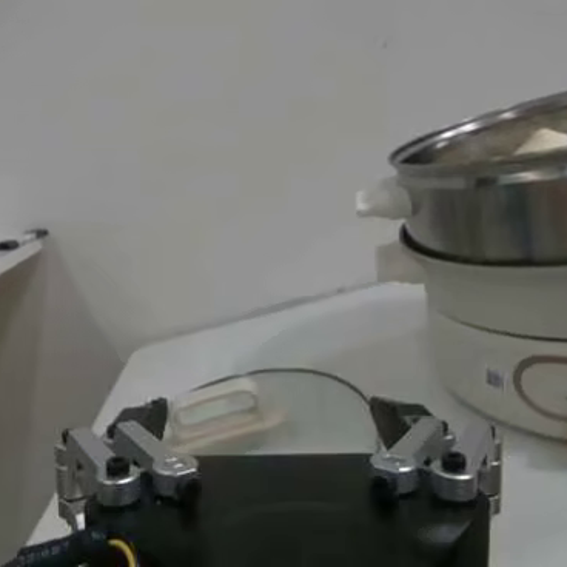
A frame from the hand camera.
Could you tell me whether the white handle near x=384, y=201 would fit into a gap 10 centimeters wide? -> Yes
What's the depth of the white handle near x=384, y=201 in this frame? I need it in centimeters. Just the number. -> 41.6
